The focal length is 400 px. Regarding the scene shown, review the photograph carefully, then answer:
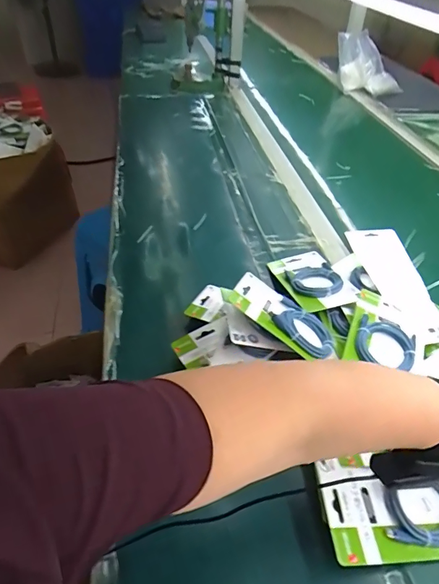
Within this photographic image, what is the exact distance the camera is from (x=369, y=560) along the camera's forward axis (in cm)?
37.4

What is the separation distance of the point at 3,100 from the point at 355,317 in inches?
91.55

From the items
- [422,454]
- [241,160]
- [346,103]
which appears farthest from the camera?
[346,103]

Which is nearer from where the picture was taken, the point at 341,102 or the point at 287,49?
the point at 341,102

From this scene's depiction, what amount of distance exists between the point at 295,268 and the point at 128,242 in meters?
0.319

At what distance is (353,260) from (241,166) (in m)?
0.474

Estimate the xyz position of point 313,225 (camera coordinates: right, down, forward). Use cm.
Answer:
(19.8, -14.2, 84.3)

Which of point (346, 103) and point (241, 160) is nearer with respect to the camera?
point (241, 160)

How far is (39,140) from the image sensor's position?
1.761 m

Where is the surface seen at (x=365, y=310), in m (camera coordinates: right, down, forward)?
(0.206, 0.027, 0.564)

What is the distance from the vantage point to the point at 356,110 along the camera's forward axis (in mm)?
1611

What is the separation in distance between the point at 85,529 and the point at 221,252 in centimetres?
63.5

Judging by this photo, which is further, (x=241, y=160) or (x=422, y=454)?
(x=241, y=160)

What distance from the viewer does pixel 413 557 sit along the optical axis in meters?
0.384

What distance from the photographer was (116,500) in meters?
0.196

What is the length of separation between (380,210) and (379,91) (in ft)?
1.679

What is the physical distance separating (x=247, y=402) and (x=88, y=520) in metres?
0.113

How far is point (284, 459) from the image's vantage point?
28.2cm

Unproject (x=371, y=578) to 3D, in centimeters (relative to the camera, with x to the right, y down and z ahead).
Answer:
(14.7, 27.7, 38.6)

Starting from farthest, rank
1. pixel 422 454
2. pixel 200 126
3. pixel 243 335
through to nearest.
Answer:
pixel 200 126 → pixel 243 335 → pixel 422 454

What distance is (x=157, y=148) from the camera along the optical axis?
4.070ft

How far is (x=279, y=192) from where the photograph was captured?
953 mm

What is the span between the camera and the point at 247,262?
0.747 meters
